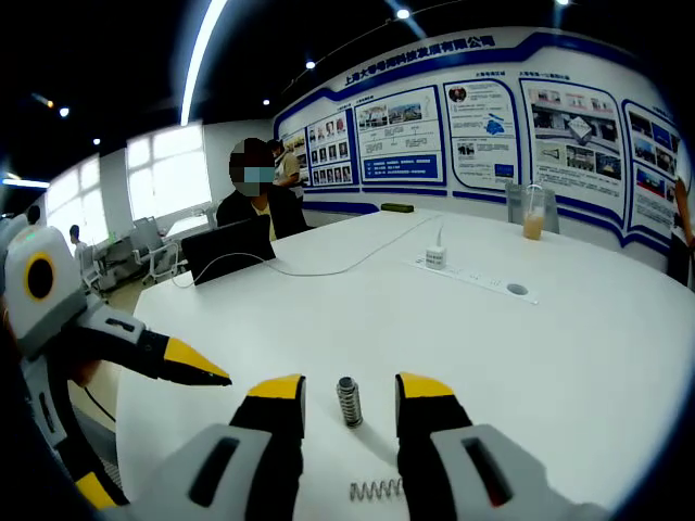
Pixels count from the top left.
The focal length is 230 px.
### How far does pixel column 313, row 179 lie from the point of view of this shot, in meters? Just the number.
3.582

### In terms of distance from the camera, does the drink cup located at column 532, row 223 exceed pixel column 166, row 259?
No.

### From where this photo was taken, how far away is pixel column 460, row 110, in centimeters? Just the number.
154.5

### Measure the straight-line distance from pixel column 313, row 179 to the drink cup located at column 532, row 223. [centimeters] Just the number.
354.5

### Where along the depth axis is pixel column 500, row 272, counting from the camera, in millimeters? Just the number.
383

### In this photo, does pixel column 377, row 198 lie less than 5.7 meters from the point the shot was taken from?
Yes.

